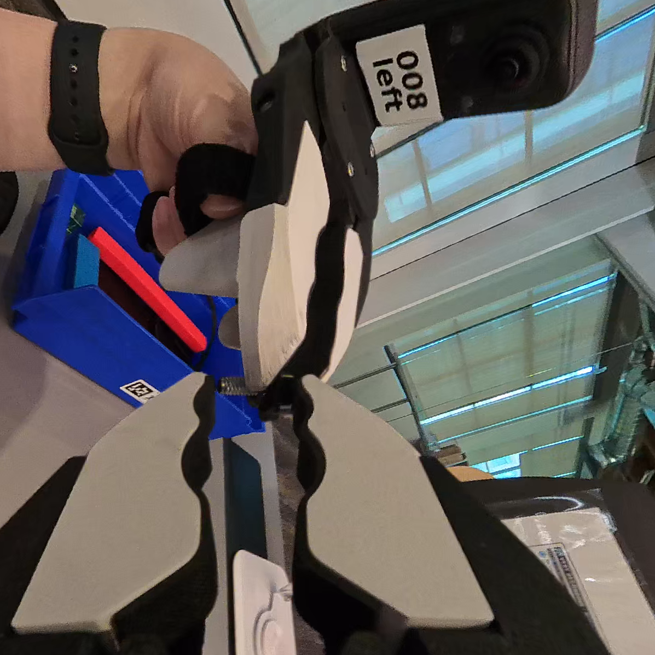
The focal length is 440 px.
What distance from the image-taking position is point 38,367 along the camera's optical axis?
1.164 ft

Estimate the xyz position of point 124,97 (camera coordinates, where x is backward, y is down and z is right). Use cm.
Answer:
(-21.8, -10.6, -9.8)

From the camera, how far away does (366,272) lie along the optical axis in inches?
8.47

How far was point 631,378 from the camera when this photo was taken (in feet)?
14.825

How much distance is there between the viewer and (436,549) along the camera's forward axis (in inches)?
2.84

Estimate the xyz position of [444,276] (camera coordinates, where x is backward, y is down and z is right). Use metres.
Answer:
(-3.638, -0.336, 0.837)

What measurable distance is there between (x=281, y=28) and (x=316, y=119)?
2860 mm

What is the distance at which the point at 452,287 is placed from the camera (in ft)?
11.618

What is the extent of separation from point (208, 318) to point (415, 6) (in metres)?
0.505

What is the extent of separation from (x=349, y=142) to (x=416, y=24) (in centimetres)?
4.3

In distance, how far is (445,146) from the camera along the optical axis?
331.4 cm

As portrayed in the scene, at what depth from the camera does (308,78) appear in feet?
0.564

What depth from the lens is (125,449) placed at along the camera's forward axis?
0.088 meters

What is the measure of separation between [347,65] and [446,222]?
3.596 m

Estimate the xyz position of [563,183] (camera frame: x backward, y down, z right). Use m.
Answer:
(-3.618, -0.939, 1.598)

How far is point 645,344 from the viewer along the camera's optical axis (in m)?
4.112
